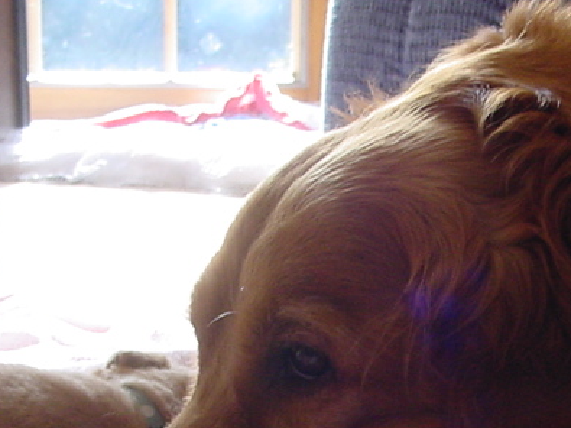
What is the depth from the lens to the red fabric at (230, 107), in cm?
282.5
